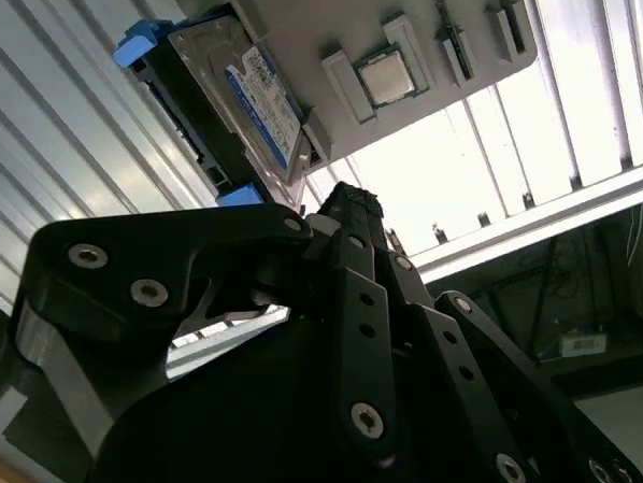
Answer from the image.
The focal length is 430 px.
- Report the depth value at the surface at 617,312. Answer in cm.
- 143.2 cm
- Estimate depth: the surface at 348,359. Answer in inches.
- 2.9 in
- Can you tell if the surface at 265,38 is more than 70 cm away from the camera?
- no
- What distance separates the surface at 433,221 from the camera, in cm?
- 38.3 cm
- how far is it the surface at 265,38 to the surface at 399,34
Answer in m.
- 0.093 m
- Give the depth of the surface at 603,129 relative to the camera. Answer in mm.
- 330 mm
